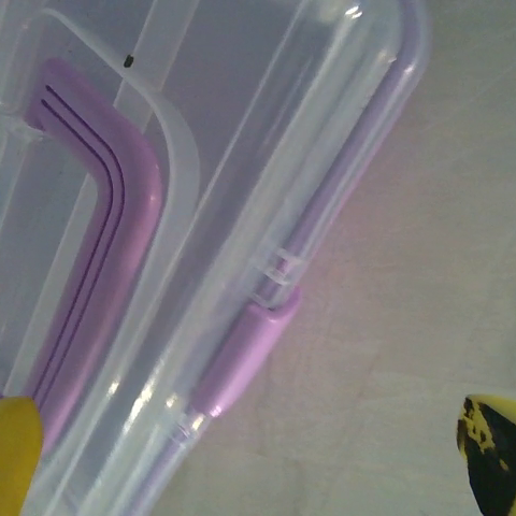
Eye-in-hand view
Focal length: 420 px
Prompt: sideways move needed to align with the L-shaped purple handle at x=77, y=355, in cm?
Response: My estimate is 5.2 cm to the left.

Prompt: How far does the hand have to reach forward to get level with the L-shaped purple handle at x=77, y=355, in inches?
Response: That'd be 1.4 in.

